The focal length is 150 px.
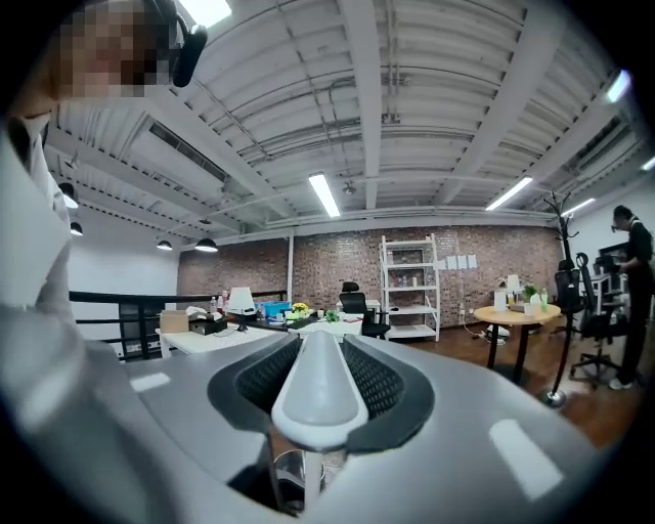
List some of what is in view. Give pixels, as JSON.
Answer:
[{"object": "grey grip", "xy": [317, 391]}]

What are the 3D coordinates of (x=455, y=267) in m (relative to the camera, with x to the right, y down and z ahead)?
(2.999, 0.209, 2.863)

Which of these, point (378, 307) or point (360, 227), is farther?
point (360, 227)

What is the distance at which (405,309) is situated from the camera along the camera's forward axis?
262.9cm

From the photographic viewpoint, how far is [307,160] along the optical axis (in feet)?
7.211

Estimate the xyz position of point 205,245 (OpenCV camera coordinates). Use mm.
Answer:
(-2721, -306, 3071)

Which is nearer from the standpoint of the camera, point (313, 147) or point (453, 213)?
point (313, 147)

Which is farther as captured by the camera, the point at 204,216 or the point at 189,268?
the point at 189,268

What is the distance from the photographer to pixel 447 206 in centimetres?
264.4

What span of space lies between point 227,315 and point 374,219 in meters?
3.425

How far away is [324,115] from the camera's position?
142.1 centimetres

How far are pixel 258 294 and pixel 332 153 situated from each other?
274.9 cm

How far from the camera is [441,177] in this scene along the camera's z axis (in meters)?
1.802

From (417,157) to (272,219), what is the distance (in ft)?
11.760

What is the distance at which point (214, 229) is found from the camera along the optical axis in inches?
193.18

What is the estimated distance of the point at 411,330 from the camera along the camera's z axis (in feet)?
8.668

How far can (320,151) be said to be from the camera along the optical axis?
6.651 feet

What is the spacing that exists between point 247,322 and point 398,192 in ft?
11.625
